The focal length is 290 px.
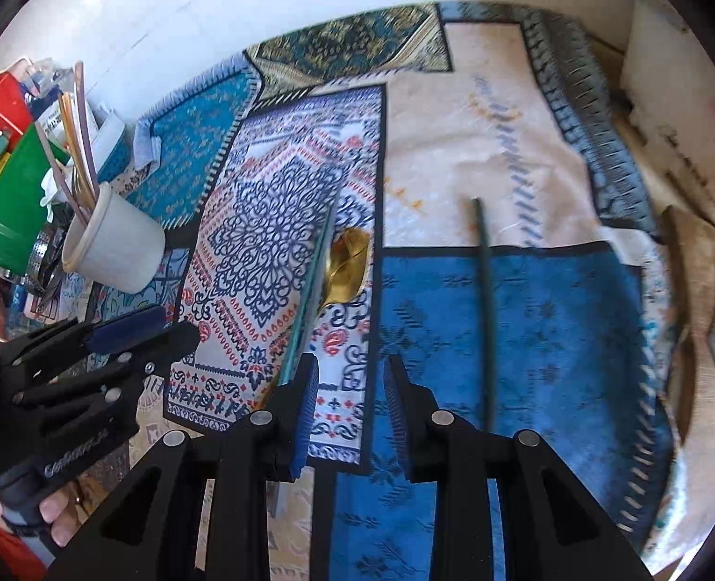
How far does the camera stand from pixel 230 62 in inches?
10.62

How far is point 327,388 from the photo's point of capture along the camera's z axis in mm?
168

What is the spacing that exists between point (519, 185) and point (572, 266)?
0.069 m

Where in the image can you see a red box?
(3, 105)

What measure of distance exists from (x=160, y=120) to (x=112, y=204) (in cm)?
29.5

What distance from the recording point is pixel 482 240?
0.168 metres

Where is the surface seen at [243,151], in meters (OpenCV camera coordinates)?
(-0.118, -0.147, 0.261)

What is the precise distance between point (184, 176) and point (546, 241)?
1.210 feet

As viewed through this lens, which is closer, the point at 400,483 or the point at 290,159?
the point at 400,483

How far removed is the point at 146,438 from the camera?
187mm

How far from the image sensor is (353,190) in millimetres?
203

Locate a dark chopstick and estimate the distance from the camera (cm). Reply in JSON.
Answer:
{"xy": [486, 311], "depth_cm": 15.7}

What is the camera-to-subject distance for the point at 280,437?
72 millimetres

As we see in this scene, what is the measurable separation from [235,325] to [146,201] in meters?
0.256

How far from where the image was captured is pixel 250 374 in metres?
0.183

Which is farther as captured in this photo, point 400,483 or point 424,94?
point 424,94

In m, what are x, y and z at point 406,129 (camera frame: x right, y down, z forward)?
(0.042, -0.136, 0.215)

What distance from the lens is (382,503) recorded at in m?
0.136

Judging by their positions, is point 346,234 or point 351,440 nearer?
point 351,440

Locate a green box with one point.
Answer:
[17, 194]
